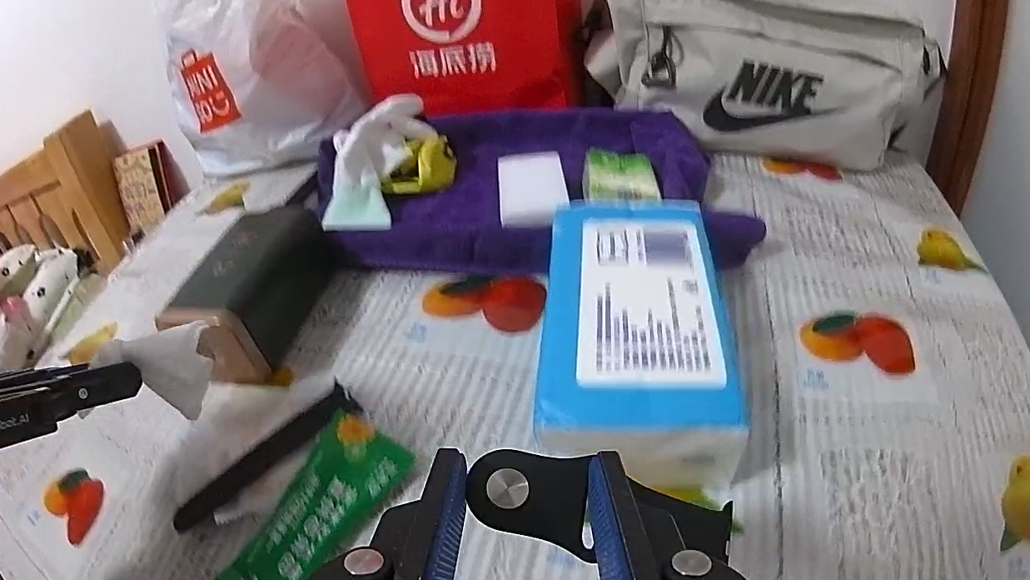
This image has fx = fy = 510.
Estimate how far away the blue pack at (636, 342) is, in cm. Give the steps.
Actual size ≈ 8.9 cm
Endpoints: (541, 337), (737, 348)
Apparent size = √((737 - 541)² + (348 - 337)²) = 196 px
Depth = focal length × actual size / apparent size = 510 × 8.9 / 196 = 23.2 cm
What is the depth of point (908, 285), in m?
0.307
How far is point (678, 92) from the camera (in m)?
0.429
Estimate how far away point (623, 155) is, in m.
0.408
